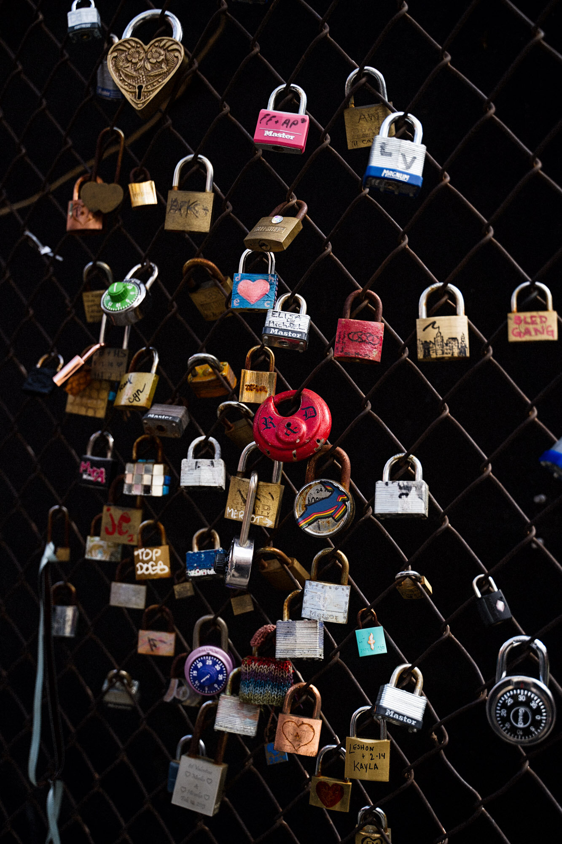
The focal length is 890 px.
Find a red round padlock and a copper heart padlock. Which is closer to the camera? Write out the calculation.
Red round padlock: pixel (292, 427), depth ≈ 70.6 cm
Copper heart padlock: pixel (104, 189), depth ≈ 83.6 cm
Compare the depths: 70.6 < 83.6
Answer: red round padlock
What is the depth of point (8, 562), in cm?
111.8
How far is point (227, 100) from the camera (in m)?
0.981
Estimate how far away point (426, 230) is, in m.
0.882
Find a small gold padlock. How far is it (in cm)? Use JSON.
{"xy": [364, 114], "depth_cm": 71.0}
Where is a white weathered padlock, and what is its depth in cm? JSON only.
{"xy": [396, 159], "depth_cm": 66.7}
